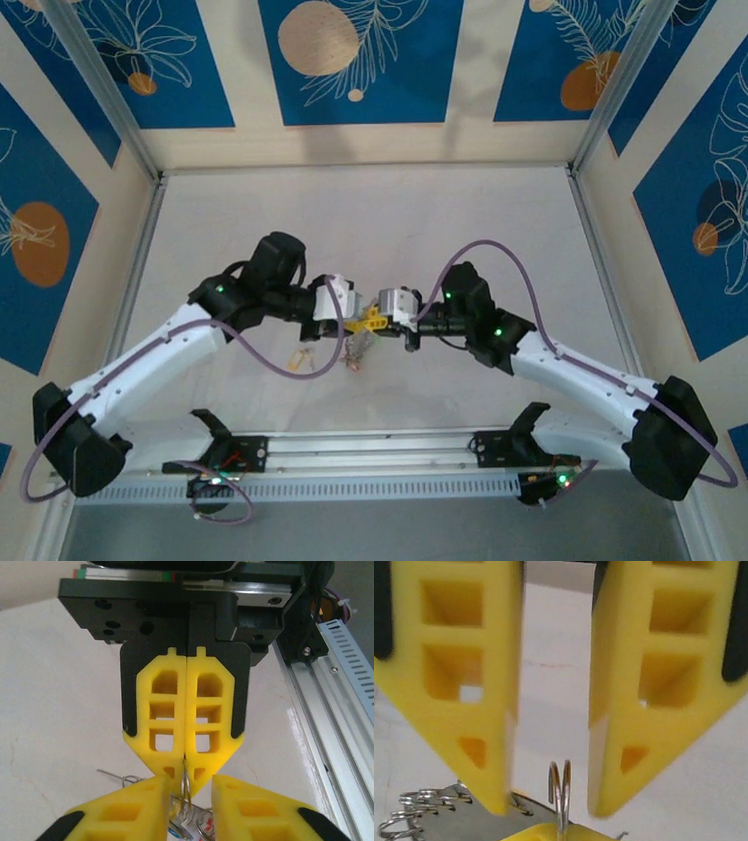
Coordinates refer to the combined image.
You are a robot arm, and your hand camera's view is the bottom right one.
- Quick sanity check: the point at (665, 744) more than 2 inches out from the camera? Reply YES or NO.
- YES.
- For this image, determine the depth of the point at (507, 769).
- 3.0 inches.
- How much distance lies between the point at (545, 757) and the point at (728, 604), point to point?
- 13.0 inches.
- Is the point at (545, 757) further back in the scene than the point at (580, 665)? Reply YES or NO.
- NO.
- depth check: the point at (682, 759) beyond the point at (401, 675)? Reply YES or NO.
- YES.
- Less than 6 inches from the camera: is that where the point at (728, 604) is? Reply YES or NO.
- YES.
